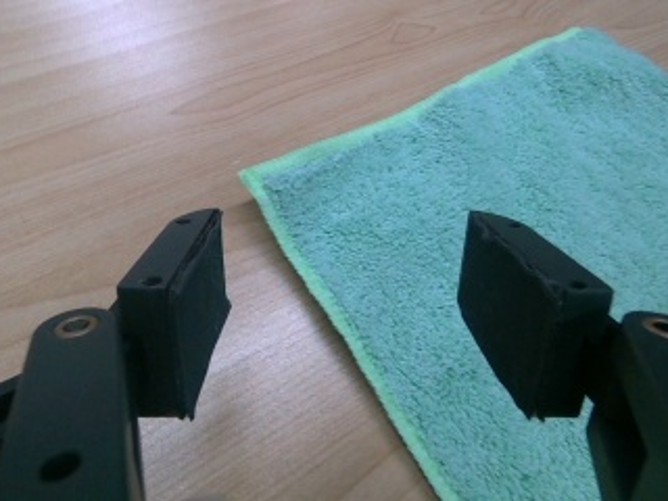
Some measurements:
Relative to the camera, the spot at pixel (x=606, y=397) sits at a depth of 7.0 centimetres.
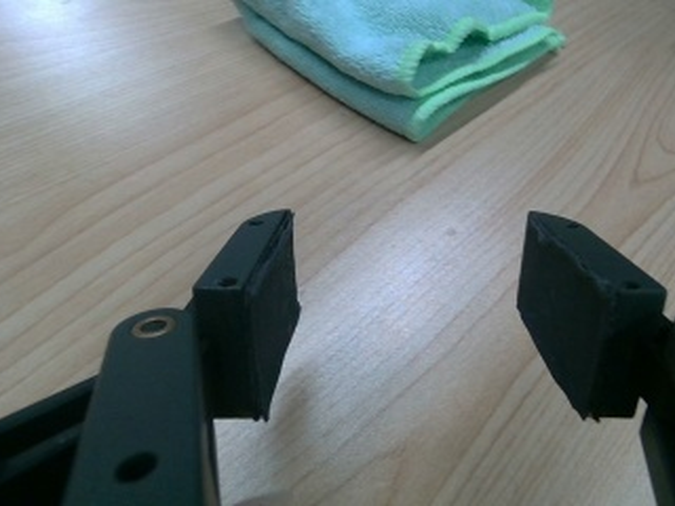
Relative to the camera, the spot at pixel (x=237, y=201) sits at a depth of 16.3 centimetres.
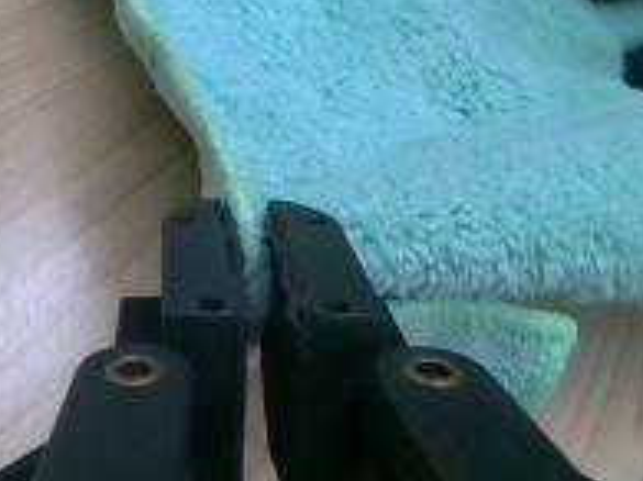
Relative to the camera, the spot at pixel (x=206, y=21) sits at a depth of 16.7 centimetres.
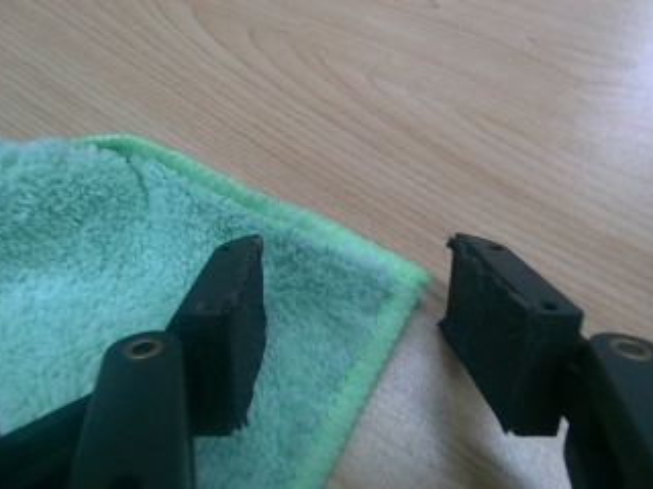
Relative to the camera, the spot at pixel (x=407, y=322) sits at a depth of 9.4 centimetres.
